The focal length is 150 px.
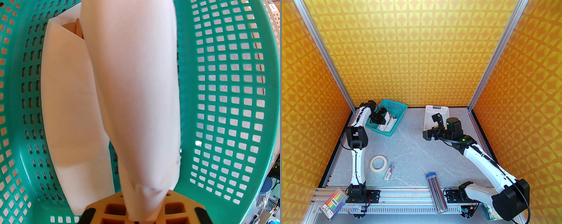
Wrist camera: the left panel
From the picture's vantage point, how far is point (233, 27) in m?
0.100

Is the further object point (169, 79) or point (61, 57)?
point (61, 57)

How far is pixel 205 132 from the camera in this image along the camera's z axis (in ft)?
0.498

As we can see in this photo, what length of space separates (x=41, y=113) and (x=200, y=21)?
0.194m

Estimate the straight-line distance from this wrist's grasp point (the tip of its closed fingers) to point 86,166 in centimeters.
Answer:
4.0

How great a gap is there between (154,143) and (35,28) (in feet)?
0.508

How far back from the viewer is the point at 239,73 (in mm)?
108

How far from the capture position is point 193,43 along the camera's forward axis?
14.6 cm

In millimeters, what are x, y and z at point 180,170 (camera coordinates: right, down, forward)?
(54, 72, 185)

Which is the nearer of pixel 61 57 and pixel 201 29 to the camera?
pixel 61 57

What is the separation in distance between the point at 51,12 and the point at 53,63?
0.277 ft

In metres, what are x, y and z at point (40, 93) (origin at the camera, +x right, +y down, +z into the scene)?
(-0.092, -0.021, 0.109)

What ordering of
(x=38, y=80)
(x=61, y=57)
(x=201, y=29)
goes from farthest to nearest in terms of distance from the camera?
(x=201, y=29), (x=38, y=80), (x=61, y=57)

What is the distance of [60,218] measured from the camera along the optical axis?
10.6 cm

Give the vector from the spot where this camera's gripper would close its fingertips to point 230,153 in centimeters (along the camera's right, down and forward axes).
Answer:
(9.6, -0.8, 3.4)

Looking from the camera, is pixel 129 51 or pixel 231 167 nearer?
pixel 129 51

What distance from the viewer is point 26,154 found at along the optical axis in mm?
108

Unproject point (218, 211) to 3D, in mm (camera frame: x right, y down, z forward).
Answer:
(93, 113, 127)

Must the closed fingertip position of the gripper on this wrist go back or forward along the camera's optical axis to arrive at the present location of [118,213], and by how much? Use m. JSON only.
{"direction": "back", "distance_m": 0.023}

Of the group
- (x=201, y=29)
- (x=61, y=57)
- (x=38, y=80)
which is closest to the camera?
(x=61, y=57)

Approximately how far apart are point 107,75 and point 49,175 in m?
0.141

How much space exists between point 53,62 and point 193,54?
14.2cm

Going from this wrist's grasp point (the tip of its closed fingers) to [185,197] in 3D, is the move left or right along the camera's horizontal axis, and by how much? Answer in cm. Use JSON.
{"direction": "right", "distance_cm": 3.0}

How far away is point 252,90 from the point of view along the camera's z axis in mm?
101

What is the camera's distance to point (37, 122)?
0.366 ft

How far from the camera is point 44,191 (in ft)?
0.388

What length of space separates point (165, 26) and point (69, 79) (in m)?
0.068
